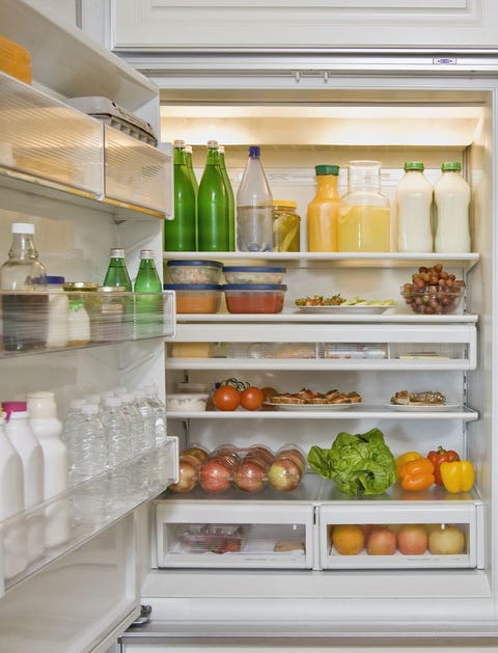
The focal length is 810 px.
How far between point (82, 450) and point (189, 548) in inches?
30.9

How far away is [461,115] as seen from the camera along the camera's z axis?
208 cm

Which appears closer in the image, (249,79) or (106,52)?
(106,52)

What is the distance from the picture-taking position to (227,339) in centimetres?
202

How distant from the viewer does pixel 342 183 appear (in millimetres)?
2328

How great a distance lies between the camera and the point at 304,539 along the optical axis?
2074 millimetres

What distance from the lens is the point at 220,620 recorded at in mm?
1895

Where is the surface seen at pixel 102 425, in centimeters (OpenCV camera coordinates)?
(-26, 17, 143)

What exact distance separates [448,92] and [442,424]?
92cm

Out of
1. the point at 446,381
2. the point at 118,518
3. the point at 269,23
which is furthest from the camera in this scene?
the point at 446,381

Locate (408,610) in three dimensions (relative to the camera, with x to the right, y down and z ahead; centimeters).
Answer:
(38, 67, 192)

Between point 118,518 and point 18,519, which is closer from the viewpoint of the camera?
point 18,519

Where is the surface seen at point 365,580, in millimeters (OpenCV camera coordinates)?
(286, 623, 1984)

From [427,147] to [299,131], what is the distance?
0.38 metres

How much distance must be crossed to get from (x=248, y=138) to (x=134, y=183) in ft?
2.66

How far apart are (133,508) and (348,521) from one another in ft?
2.41

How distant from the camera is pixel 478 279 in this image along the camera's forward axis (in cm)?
208

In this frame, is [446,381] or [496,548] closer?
[496,548]

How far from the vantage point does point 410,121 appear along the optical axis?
217cm

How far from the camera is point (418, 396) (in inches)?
84.0

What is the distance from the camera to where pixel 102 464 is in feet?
4.66

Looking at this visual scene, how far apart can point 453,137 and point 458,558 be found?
1105 mm

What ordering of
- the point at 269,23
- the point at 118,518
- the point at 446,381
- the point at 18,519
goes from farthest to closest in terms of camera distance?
the point at 446,381 > the point at 269,23 > the point at 118,518 > the point at 18,519
